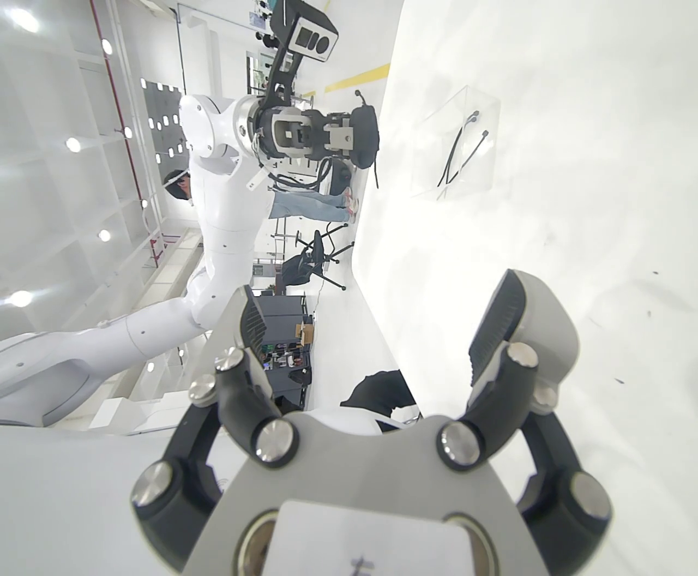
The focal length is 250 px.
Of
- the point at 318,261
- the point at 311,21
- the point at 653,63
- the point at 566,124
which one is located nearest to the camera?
the point at 653,63

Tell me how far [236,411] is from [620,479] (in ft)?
0.750

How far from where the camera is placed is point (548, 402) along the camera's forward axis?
0.068 m

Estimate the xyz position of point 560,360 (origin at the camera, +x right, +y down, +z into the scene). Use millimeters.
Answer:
(56, 27, 72)

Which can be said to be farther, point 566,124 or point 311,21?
point 311,21

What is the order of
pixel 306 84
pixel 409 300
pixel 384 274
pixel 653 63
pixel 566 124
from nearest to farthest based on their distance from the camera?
1. pixel 653 63
2. pixel 566 124
3. pixel 409 300
4. pixel 384 274
5. pixel 306 84

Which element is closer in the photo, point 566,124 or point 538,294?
point 538,294

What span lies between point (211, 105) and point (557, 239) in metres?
0.420

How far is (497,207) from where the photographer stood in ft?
0.788

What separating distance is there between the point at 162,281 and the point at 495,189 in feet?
23.750

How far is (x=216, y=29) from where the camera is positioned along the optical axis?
16.480 ft

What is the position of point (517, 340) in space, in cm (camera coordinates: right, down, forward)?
(4.6, 2.2, 7.6)

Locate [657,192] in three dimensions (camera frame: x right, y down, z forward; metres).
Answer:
(0.167, -0.044, 0.141)

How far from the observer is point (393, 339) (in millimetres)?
425

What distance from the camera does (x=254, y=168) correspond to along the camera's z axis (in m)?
0.345

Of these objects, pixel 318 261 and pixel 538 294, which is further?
pixel 318 261

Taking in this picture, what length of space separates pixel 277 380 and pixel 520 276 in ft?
18.176

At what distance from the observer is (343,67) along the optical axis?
323.2 cm

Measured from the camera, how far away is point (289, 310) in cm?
489.4

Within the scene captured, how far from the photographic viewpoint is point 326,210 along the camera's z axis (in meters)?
2.776

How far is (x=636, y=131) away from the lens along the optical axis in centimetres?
15.0

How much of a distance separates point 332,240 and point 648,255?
3405 mm

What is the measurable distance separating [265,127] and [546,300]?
0.337 meters
